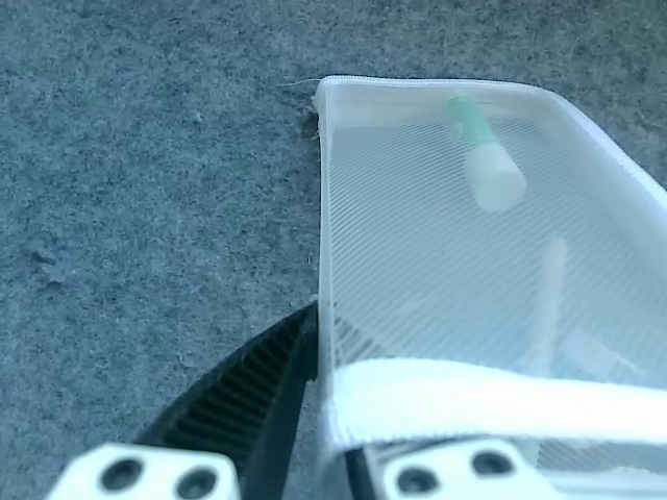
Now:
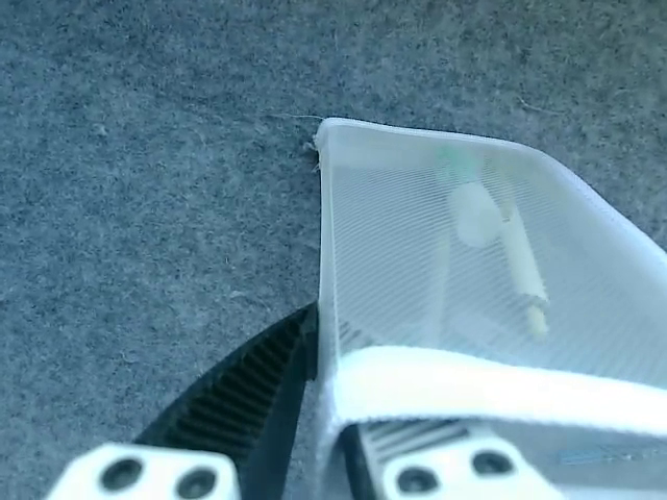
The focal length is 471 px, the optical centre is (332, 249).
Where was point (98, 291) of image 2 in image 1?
[165, 282]
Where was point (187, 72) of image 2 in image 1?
[290, 68]
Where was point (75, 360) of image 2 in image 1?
[126, 358]
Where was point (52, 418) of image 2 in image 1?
[87, 425]
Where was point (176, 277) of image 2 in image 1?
[252, 274]
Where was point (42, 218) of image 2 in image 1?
[120, 200]
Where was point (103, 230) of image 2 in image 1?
[182, 218]
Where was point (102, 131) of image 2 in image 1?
[197, 119]
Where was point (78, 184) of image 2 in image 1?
[164, 169]
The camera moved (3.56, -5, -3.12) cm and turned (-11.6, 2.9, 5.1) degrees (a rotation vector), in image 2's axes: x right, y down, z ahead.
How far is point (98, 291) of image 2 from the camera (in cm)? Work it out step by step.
Same point in image 1: (165, 282)
Lens distortion: small
Corrected for the turn = (165, 282) rotated by (11.6, -2.9, -5.1) degrees = (136, 202)
Parallax in y = 202 - 291 = -89 px
Pixels from centre = 202 - 249 = -47 px
Depth = (focal length × move down - pixels from centre × move ahead) / parallax = (471 × (-5) - (-47) × (-3.12)) / (-89) = (-2355 - 146.64) / (-89) = -2501.64 / (-89) = 28.1 cm
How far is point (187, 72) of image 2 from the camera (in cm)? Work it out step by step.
Same point in image 1: (290, 68)
Lens distortion: small
Corrected for the turn = (290, 68) rotated by (11.6, -2.9, -5.1) degrees = (238, -48)
Parallax in y = -48 - 72 = -120 px
Pixels from centre = -48 - 249 = -297 px
Depth = (focal length × move down - pixels from centre × move ahead) / parallax = (471 × (-5) - (-297) × (-3.12)) / (-120) = (-2355 - 926.64) / (-120) = -3281.64 / (-120) = 27.3 cm
